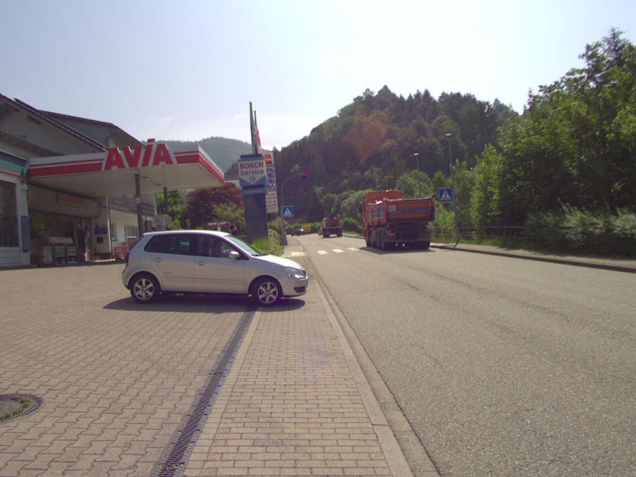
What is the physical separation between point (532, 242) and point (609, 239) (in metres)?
5.06

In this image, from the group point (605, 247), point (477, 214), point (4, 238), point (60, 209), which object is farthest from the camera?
point (477, 214)

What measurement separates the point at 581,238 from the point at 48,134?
29.0 metres

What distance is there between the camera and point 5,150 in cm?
2132

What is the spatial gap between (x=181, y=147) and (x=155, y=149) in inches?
47.3

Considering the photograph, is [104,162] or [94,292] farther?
[104,162]

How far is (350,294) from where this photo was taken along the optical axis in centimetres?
1113

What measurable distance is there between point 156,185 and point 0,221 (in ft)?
27.2

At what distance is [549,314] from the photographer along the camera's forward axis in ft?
23.0

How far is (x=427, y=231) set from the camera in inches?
964

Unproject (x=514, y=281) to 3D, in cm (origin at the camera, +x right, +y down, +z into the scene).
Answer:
(422, 90, 1044)

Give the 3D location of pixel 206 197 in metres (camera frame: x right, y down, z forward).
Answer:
(-12.98, -4.68, 53.55)

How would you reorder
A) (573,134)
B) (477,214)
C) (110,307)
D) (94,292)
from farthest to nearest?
(477,214), (573,134), (94,292), (110,307)

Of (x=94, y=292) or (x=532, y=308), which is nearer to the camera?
(x=532, y=308)

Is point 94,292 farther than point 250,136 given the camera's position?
No

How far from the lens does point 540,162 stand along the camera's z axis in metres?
20.4

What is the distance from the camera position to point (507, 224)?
80.3ft

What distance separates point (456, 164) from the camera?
1241 inches

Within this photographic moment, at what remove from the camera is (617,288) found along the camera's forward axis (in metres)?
8.83

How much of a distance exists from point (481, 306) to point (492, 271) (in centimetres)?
496

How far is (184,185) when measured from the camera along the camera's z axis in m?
26.3

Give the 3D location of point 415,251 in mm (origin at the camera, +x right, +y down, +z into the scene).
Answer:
(5001, 653, 24624)

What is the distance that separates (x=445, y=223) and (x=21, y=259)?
90.0 ft
